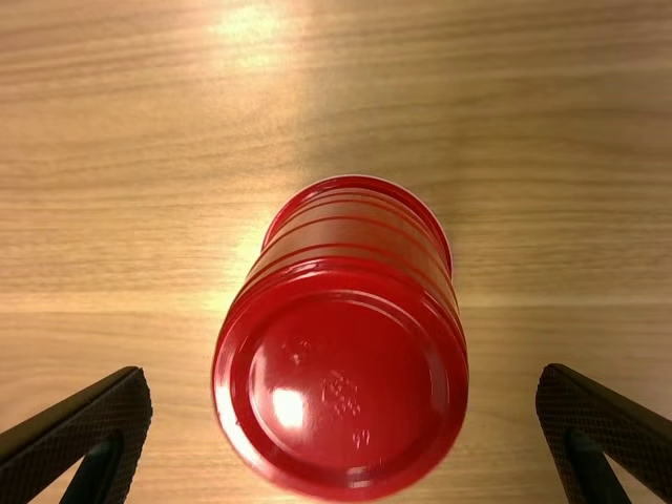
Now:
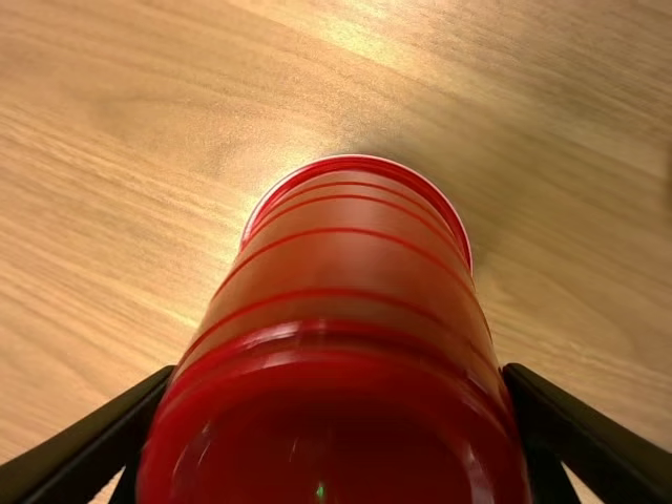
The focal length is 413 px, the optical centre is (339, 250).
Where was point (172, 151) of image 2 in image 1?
out of view
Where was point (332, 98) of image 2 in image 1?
[51, 348]
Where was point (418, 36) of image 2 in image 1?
[83, 285]
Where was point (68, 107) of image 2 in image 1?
out of view
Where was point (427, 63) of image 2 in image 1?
[100, 300]
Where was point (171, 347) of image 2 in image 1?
out of view
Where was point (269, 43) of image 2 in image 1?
out of view
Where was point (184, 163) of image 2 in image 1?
out of view
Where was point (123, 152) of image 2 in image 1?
out of view
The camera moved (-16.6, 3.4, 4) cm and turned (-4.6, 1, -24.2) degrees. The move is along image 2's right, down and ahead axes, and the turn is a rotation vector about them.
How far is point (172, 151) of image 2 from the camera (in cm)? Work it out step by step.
Match in image 1: out of view, so can't triangulate
Estimated depth ≈ 20.2 cm
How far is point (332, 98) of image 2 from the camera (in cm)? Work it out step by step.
Match in image 1: (51, 348)
Lens distortion: small
Corrected for the turn = (51, 348) rotated by (4.6, -1, 24.2) degrees = (33, 187)
Shift in x = 33 - 332 = -299 px
Pixels from centre = 33 - 339 = -306 px
Depth = (focal length × move right - pixels from centre × move ahead) / shift = (413 × (-16.6) - (-306) × 4) / (-299) = (-6855.8 - (-1224)) / (-299) = -5631.8 / (-299) = 18.8 cm
